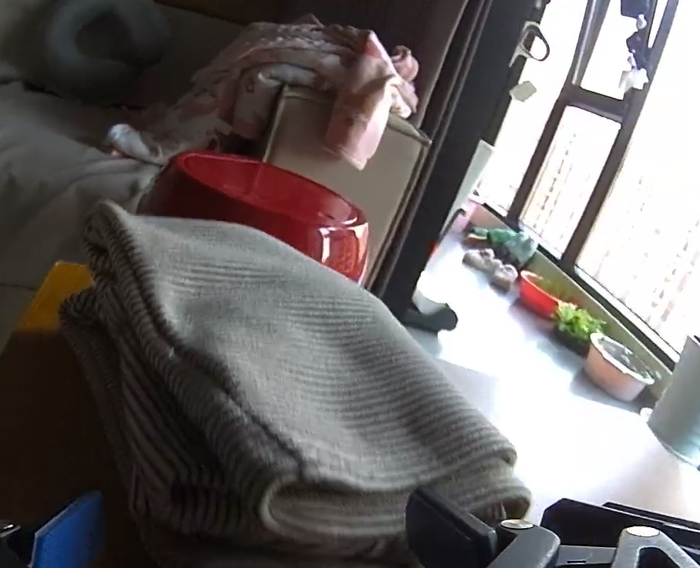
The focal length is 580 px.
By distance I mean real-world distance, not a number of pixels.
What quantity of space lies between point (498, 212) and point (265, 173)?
339.5 cm

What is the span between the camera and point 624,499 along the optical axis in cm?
36.7

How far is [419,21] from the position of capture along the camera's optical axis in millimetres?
1099

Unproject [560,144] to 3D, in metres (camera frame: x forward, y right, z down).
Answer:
(3.456, 1.355, -0.904)

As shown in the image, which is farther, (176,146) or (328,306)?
(176,146)

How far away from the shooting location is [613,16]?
3.030 m

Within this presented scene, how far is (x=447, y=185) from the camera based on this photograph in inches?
59.86

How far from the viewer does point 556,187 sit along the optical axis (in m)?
3.429

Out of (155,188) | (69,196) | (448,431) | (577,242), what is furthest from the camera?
(577,242)

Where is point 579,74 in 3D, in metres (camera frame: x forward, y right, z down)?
(3.328, 1.495, -1.354)

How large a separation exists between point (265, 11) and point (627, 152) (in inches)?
88.17

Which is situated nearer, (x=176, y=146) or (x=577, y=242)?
(x=176, y=146)

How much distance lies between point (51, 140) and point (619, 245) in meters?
2.790

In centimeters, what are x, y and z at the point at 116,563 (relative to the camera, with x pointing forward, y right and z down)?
(17.4, -8.0, 9.8)

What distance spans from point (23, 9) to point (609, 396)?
7.852ft

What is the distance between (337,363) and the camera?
0.772 ft

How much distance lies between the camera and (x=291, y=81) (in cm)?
83.9

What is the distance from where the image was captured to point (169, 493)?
16.2cm

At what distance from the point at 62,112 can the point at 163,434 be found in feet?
3.498

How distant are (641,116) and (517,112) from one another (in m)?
1.262

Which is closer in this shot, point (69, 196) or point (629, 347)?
point (69, 196)

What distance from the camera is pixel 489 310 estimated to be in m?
2.563

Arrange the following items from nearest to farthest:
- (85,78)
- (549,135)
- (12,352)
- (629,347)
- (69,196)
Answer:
(12,352) < (69,196) < (85,78) < (629,347) < (549,135)
